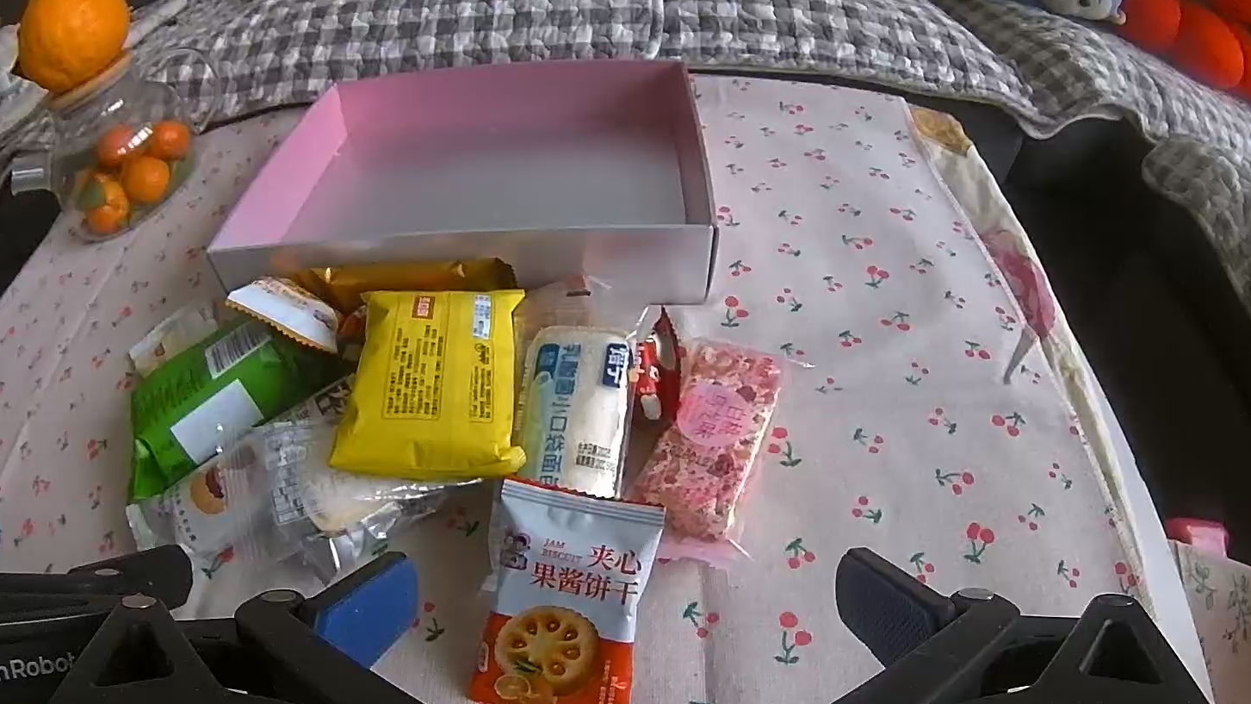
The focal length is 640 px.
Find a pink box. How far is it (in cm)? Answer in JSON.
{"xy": [558, 169], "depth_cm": 37.7}
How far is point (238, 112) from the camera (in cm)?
43.1
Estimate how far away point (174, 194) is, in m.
0.399
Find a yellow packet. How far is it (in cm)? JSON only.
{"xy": [429, 409], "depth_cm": 19.7}
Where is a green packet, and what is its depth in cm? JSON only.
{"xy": [247, 370], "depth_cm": 23.0}
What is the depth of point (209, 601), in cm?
20.7
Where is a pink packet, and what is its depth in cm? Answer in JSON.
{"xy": [696, 472], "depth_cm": 21.8}
